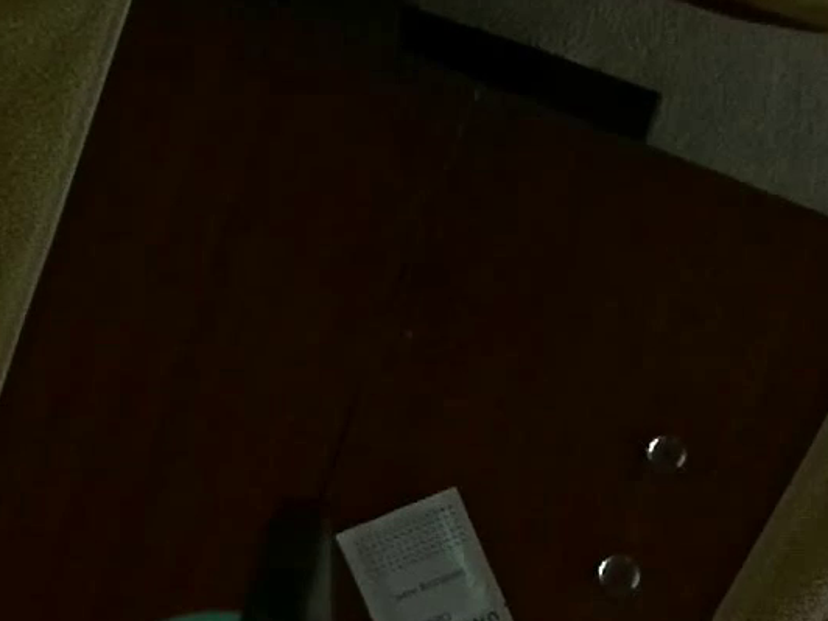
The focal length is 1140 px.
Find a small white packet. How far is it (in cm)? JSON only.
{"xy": [414, 554], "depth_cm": 56.0}
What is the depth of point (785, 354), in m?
0.551
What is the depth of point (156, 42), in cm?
53.0
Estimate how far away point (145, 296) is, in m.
0.546
